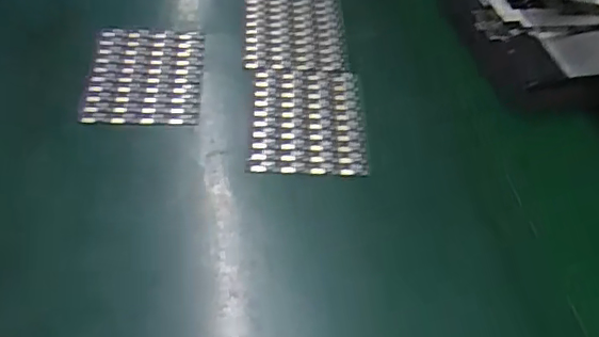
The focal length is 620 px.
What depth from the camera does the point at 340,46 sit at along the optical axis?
515mm

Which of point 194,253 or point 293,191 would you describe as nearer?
point 194,253

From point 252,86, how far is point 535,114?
223 millimetres

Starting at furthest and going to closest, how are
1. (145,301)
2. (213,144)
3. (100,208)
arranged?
(213,144)
(100,208)
(145,301)

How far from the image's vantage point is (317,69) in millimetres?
492

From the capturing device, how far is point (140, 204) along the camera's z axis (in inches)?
15.43

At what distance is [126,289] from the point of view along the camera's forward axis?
355 mm

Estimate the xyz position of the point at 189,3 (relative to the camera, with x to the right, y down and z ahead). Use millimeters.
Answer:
(-99, -148, 548)

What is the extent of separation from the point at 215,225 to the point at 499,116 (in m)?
0.237

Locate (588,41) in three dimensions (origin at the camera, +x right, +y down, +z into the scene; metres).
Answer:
(0.251, -0.111, 0.529)

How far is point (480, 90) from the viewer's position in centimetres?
48.2

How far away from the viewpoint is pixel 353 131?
44.7 centimetres

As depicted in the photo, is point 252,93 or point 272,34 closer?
point 252,93

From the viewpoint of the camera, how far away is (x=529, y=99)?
1.565 feet

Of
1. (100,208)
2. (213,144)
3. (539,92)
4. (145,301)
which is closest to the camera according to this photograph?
(145,301)

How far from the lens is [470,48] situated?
0.501 m

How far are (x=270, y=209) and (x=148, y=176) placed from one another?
82mm

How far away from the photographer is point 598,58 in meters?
0.520

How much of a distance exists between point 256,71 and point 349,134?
0.316 feet

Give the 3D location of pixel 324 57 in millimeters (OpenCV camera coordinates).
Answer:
(21, -92, 504)

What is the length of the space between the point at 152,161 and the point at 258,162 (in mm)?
70

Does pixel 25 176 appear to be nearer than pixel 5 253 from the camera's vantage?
No

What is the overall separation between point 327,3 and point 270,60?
88 millimetres
